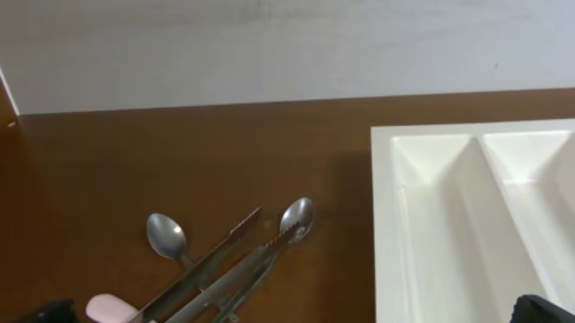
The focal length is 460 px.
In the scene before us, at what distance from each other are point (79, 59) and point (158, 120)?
0.481 feet

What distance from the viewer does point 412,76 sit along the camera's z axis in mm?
578

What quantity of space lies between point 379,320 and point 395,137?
196 mm

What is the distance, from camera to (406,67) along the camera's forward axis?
22.54 inches

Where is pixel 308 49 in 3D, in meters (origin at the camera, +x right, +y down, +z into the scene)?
(0.027, -0.143, 0.580)

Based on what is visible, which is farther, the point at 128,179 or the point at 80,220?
the point at 128,179

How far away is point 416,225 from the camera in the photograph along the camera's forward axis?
37.1cm

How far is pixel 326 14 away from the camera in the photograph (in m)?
0.556

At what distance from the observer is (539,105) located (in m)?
0.524

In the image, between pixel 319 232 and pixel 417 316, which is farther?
pixel 319 232

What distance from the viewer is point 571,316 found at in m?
0.079

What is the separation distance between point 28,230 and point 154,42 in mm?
291

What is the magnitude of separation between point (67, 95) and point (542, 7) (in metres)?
0.639

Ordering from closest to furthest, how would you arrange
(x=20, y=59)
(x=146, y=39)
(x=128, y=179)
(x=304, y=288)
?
(x=304, y=288), (x=128, y=179), (x=146, y=39), (x=20, y=59)

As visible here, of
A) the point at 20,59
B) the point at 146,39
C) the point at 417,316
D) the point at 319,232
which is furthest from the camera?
the point at 20,59

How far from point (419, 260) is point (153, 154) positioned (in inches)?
13.07

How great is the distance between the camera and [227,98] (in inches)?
24.79

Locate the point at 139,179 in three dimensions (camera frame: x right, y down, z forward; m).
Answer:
(-0.158, 0.019, 0.489)

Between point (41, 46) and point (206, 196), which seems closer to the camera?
point (206, 196)

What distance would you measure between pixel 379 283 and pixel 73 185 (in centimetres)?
36.9

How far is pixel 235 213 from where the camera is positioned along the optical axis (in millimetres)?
415

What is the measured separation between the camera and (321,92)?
1.989ft

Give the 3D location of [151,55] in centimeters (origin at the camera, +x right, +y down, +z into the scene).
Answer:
(-18.2, -14.3, 61.5)
